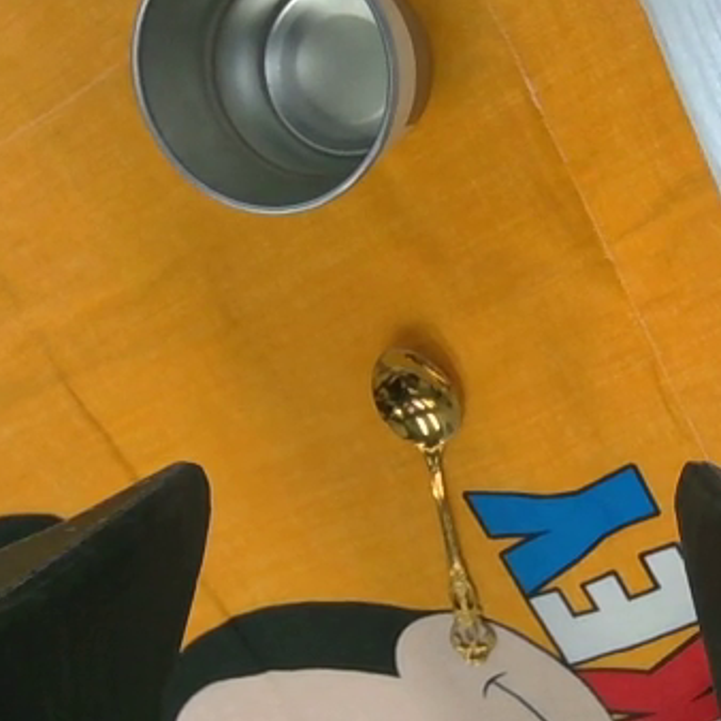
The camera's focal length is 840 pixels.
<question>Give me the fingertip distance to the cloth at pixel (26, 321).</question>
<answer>Distance is 0.285 metres.</answer>
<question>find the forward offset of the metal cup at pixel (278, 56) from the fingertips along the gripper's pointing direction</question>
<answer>Roughly 0.199 metres.</answer>
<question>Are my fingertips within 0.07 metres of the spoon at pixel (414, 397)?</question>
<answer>No.</answer>
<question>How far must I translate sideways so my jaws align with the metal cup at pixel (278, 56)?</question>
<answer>0.062 metres to the left to line up with the metal cup at pixel (278, 56).</answer>
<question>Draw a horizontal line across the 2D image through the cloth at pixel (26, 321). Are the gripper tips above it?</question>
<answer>No.</answer>
